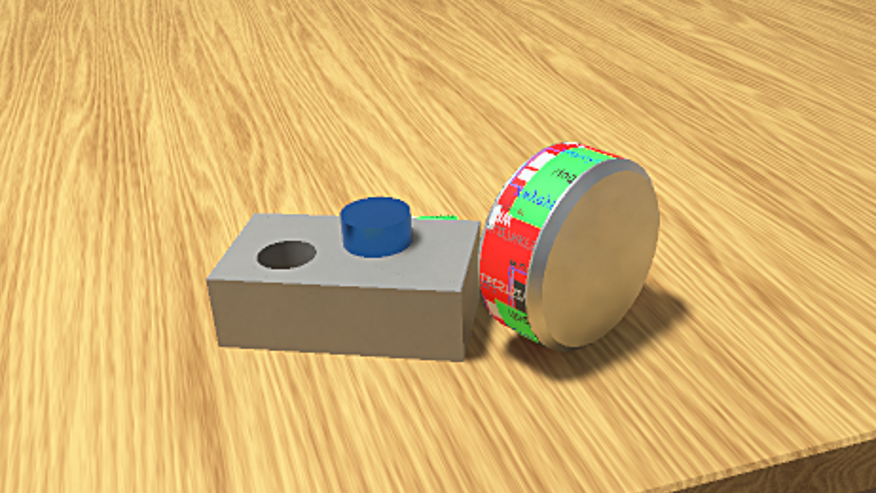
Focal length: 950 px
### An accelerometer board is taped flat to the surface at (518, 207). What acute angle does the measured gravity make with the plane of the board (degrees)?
44°

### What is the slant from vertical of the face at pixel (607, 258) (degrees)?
0°

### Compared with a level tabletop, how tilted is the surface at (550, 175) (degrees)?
22°

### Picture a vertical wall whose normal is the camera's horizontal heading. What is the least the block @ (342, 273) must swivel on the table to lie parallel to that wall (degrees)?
9°

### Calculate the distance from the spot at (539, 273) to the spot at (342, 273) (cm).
9 centimetres

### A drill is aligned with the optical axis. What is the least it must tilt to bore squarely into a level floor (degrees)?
62°

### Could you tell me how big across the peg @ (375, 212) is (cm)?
3 centimetres

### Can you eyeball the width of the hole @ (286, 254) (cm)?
3 centimetres

